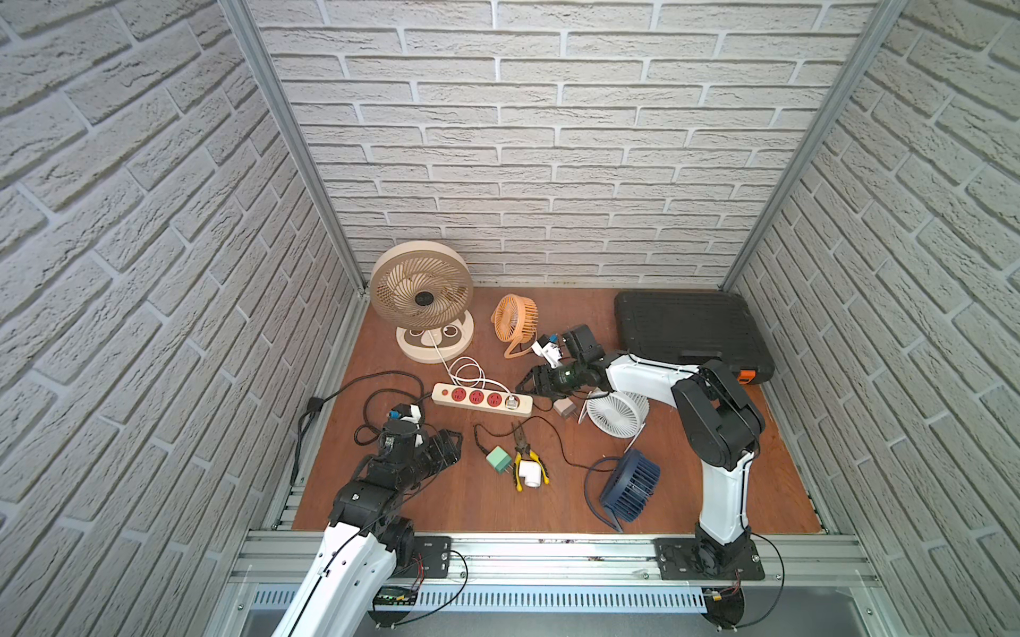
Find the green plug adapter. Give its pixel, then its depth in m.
(498, 458), 0.859 m
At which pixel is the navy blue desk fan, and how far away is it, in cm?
(629, 485), 71.9 cm
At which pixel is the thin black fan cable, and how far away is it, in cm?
(486, 452), 87.8 cm
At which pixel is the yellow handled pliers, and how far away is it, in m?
(522, 449), 0.886 m
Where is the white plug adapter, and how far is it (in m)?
(530, 470), 0.842 m
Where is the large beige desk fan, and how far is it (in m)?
(424, 289), 0.873 m
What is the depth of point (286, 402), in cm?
90.0
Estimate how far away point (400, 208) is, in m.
1.050
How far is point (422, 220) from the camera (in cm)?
108.3
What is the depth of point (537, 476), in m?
0.836
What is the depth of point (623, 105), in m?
0.847
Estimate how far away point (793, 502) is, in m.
0.831
